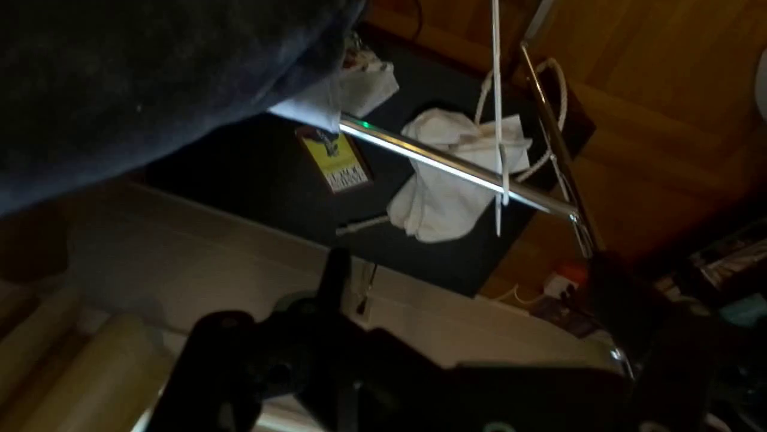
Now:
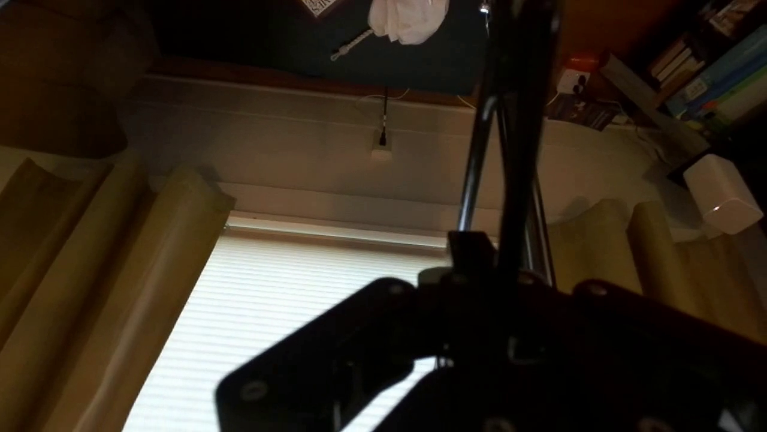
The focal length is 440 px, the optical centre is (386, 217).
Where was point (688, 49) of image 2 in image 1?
[676, 288]
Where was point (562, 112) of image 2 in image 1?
[545, 312]
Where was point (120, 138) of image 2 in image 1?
[61, 262]
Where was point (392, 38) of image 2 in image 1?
[409, 232]
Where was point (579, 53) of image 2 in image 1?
[571, 263]
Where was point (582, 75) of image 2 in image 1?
[571, 284]
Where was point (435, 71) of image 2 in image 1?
[443, 268]
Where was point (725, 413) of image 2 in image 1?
on the gripper
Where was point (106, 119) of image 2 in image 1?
[53, 241]
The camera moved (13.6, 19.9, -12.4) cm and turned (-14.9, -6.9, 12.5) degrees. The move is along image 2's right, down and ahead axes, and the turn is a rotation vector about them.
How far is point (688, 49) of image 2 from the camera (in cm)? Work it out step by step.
In image 1: (676, 288)
Lens distortion: small
With the camera's turn undone = (676, 288) rotated by (14.9, 6.9, -12.5) degrees = (759, 97)
Parallax in x = 759 - 688 = 71 px
Pixels from centre = 759 - 386 = 373 px
Depth = (focal length · move right - pixels from centre · move ahead) / parallax = (440 · 13.6 - 373 · (-12.4)) / 71 = (5984 - (-4625.2)) / 71 = 10609.2 / 71 = 149.4 cm
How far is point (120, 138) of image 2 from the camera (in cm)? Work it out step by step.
In image 1: (61, 262)
Lens distortion: small
With the camera's turn undone = (61, 262) rotated by (14.9, 6.9, -12.5) degrees = (143, 207)
Parallax in y = 207 - 138 = 69 px
Pixels from centre = 207 - 217 = -10 px
Depth = (focal length · move down - pixels from centre · move ahead) / parallax = (440 · 19.9 - (-10) · (-12.4)) / 69 = (8756 - 124) / 69 = 8632 / 69 = 125.1 cm
